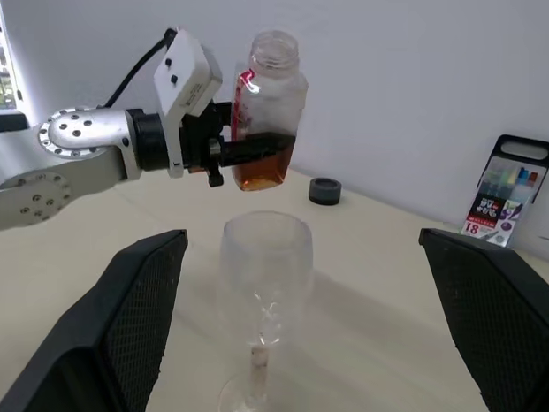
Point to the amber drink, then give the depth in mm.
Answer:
[263, 168], 328 mm

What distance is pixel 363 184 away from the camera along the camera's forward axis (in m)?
0.726

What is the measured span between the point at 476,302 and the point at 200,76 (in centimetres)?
20.1

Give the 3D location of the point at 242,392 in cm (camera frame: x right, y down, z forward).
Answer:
(-2.8, 16.6, 30.7)

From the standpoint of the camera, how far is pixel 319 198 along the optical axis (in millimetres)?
668

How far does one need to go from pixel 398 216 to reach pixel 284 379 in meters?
0.425

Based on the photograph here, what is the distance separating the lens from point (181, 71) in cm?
22.5

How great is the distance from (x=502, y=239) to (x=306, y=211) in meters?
0.311

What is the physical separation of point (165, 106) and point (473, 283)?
21.5 cm

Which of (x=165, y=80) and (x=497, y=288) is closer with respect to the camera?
(x=497, y=288)

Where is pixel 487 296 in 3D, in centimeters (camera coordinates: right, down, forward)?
(4.5, 1.9, 7.3)

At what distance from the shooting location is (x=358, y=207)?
676 millimetres

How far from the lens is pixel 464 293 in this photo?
0.267 feet

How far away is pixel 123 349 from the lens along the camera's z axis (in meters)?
0.062

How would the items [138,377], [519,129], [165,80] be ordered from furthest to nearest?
[519,129], [165,80], [138,377]

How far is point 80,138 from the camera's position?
0.796 ft

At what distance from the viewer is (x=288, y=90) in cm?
26.8

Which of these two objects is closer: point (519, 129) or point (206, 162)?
point (206, 162)
